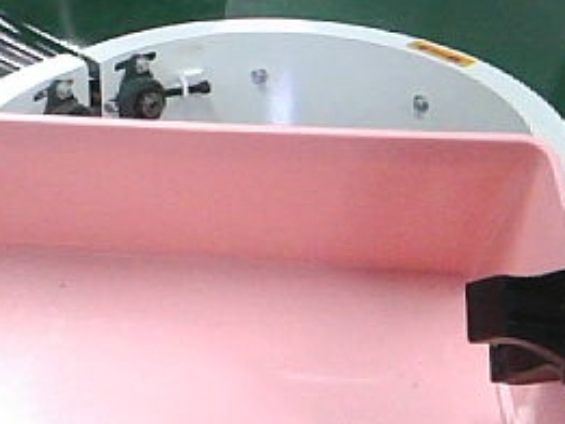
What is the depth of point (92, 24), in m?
1.42
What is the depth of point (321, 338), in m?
0.51
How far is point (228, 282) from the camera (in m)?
0.52
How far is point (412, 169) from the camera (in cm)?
47.2
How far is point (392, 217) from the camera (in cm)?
49.9
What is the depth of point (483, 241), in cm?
50.7
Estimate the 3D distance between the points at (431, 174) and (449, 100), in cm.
73.6
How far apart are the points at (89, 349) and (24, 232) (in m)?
0.07
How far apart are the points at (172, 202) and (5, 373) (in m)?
0.11
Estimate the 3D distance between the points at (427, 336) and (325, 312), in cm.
4.9
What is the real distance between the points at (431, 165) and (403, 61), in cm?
77.6
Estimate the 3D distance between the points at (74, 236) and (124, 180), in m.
0.05
